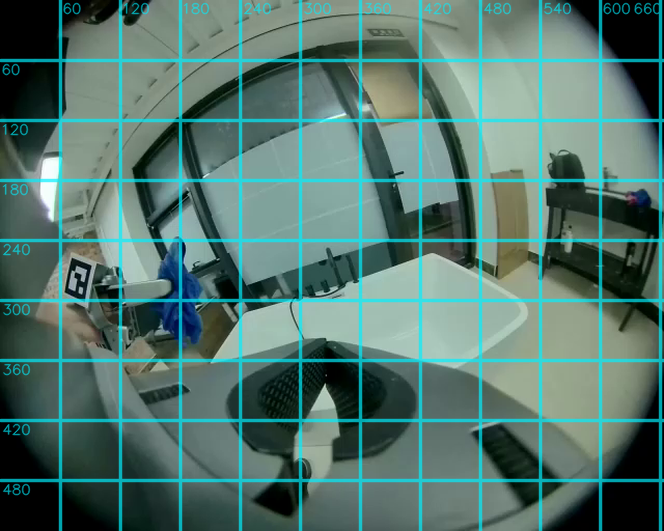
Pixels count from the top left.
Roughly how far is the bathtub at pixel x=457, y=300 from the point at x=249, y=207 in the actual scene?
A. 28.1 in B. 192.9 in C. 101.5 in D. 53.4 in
D
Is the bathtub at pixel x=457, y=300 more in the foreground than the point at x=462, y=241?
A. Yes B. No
A
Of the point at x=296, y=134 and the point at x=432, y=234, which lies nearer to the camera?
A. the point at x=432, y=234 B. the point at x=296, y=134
B
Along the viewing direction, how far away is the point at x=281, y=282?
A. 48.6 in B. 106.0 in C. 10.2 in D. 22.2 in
A
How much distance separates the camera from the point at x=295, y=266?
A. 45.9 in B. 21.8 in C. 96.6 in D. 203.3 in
A
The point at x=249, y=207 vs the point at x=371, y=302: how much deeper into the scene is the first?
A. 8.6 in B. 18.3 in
A
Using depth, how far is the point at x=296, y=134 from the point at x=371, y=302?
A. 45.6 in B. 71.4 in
A
